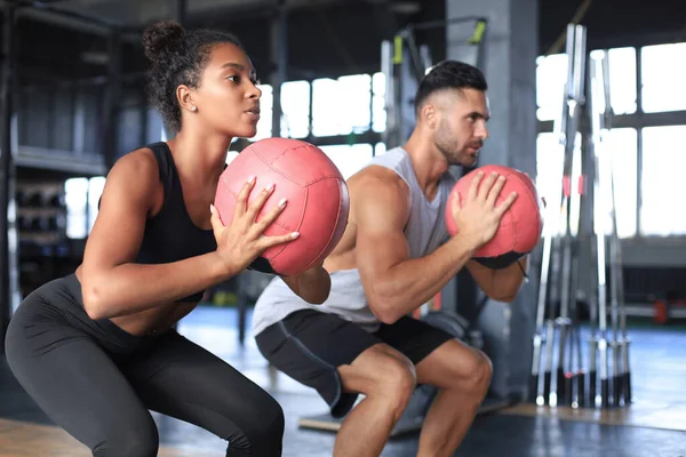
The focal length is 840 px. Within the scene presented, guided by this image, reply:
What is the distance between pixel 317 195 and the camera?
1633 millimetres

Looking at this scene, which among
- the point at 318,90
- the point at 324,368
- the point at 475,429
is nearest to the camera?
the point at 324,368

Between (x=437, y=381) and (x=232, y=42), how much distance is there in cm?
116

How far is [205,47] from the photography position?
180 centimetres

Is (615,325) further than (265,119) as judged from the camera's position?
No

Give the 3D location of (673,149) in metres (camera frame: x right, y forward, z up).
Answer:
(3.77, 9.60, 0.90)

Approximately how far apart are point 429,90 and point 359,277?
0.62 m

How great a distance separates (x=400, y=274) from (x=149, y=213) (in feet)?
2.31

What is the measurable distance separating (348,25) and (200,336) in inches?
183

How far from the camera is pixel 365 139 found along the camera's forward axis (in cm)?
977

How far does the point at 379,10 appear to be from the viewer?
388 inches

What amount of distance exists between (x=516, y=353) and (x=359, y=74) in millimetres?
6872

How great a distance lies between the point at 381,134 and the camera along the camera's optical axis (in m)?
9.39

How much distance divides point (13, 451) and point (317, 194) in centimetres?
209

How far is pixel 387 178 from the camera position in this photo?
2.31 m

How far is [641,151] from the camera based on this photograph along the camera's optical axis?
9.73 meters

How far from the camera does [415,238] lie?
2.44 meters

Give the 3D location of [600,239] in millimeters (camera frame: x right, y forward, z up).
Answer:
(1274, 4168, -54)

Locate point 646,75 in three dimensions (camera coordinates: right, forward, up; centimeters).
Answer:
(346, 962, 174)

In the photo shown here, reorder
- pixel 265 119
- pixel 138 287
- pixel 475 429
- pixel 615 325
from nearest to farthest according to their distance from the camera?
pixel 138 287, pixel 475 429, pixel 615 325, pixel 265 119

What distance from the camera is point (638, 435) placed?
3.49m

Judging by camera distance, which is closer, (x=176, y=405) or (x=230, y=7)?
(x=176, y=405)
